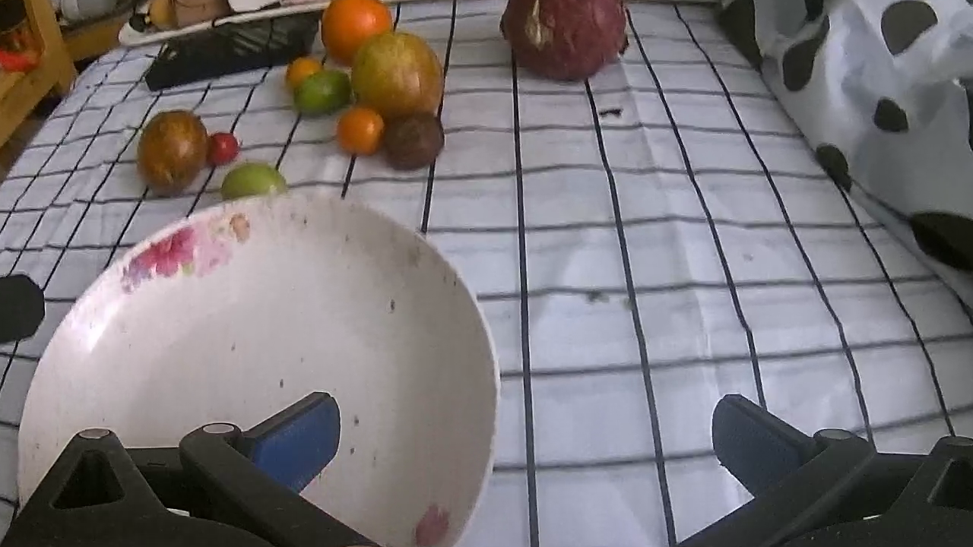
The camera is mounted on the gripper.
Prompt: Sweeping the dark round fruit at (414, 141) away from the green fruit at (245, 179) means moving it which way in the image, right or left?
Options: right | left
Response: right

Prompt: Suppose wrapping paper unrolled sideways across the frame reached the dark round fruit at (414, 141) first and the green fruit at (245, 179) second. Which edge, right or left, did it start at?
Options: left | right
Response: right

